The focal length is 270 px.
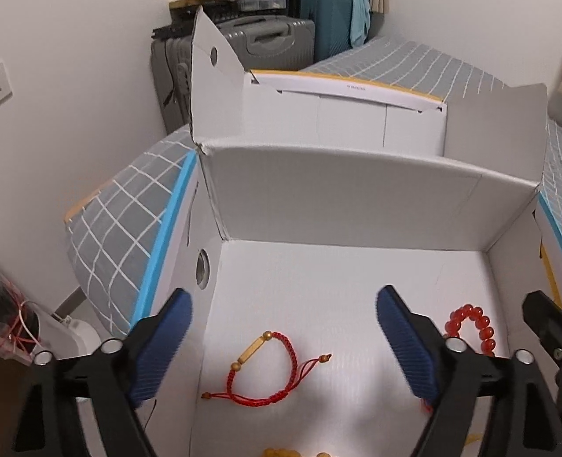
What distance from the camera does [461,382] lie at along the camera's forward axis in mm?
52

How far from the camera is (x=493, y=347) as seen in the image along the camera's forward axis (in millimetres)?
194

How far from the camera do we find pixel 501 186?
0.625 feet

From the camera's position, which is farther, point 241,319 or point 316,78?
point 316,78

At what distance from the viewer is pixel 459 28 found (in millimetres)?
715

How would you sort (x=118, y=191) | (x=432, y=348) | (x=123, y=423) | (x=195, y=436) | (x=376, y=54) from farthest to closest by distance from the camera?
(x=376, y=54) → (x=118, y=191) → (x=195, y=436) → (x=432, y=348) → (x=123, y=423)

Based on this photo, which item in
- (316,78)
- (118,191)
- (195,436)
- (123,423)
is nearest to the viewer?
(123,423)

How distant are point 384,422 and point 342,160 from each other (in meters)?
0.221

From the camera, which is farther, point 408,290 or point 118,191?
point 118,191

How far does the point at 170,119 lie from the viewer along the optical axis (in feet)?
2.307

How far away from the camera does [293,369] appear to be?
20.4 centimetres

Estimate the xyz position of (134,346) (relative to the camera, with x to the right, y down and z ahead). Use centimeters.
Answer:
(-4.5, 3.6, 6.9)

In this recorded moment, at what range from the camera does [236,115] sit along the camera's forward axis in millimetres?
343

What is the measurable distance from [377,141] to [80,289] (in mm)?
997

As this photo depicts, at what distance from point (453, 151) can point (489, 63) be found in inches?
35.64

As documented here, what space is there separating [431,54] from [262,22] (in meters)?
0.718

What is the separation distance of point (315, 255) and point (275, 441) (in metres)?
0.183

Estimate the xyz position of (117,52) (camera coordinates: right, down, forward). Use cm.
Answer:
(-42.9, -45.4, 49.8)

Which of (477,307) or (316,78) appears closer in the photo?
(477,307)

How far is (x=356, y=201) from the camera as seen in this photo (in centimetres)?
22.4

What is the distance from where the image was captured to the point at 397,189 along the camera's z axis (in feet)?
0.687

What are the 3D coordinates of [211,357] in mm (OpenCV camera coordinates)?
(-60, 112, 212)

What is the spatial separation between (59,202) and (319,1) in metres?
0.996
